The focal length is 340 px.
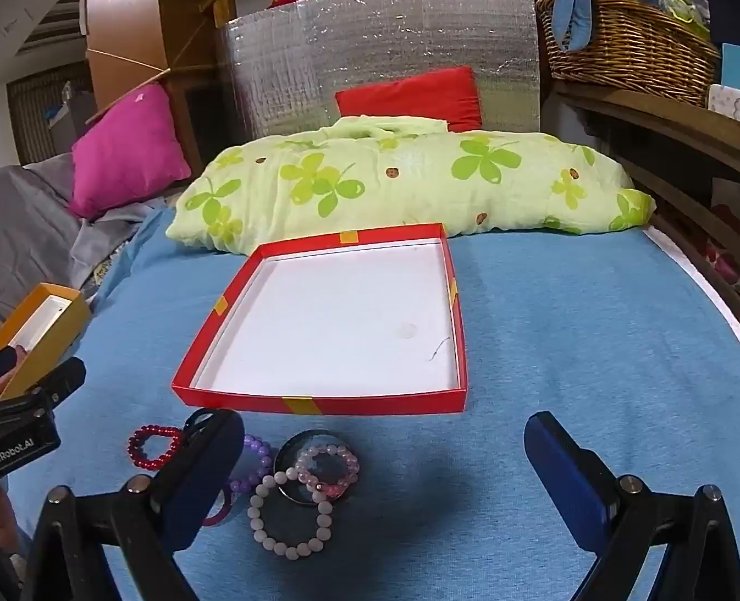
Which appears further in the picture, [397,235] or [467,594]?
[397,235]

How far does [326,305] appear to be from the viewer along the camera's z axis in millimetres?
372

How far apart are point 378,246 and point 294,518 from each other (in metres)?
0.349

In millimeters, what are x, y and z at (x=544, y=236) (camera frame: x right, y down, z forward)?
(255, -96, 442)

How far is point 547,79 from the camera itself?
0.746m

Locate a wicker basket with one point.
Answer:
[629, 52]

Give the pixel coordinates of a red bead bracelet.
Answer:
(154, 445)

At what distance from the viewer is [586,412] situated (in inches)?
8.57

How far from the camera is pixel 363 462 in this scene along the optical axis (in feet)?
0.735

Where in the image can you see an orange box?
[46,327]

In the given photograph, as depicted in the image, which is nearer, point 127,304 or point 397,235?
point 397,235

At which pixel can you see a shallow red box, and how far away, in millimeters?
(321, 404), 249 millimeters

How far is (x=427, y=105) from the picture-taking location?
0.827m

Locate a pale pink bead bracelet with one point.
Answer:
[291, 519]

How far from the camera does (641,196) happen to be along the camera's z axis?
0.425m

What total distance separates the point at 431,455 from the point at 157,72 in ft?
3.805

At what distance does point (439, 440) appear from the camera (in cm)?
22.8

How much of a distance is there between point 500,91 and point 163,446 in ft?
3.608

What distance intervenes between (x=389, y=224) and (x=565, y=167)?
0.939 ft

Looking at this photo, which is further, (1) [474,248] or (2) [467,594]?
(1) [474,248]

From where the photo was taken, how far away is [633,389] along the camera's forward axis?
0.726 feet

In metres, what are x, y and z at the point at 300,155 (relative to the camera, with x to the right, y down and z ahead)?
(-0.121, -0.249, 0.536)
